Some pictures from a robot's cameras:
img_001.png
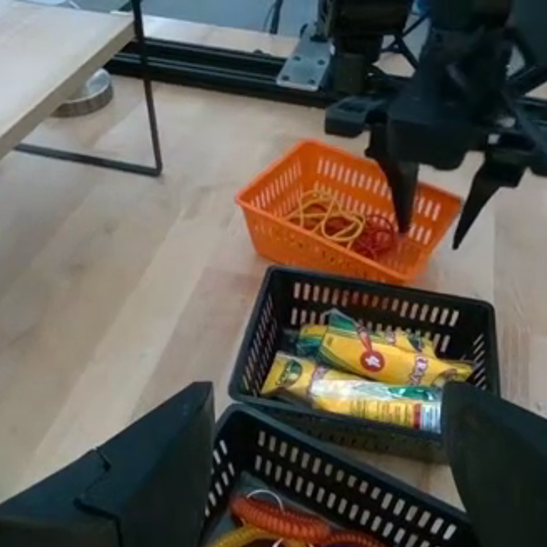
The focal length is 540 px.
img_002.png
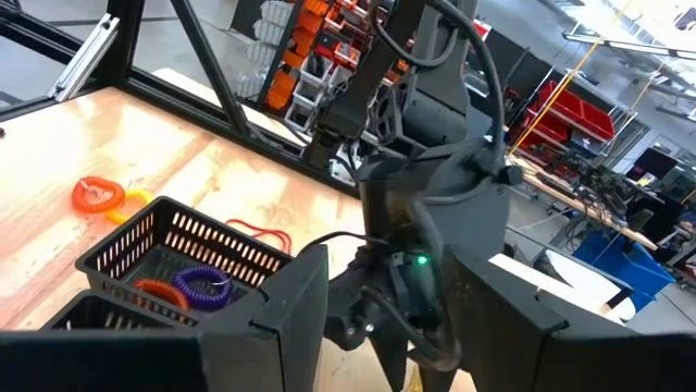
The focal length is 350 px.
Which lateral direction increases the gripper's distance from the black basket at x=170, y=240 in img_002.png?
right
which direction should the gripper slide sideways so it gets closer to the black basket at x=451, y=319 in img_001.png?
right
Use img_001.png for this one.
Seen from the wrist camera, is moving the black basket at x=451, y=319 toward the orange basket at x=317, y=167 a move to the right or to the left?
left
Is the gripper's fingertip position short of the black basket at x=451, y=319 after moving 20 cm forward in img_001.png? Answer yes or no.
yes
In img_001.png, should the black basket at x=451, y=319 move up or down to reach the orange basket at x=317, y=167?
up
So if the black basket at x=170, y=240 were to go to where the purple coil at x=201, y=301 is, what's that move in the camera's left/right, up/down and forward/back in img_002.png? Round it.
right 5 cm / down 5 cm / back 3 cm
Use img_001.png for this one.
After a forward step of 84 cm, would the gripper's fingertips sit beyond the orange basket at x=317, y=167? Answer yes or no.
yes
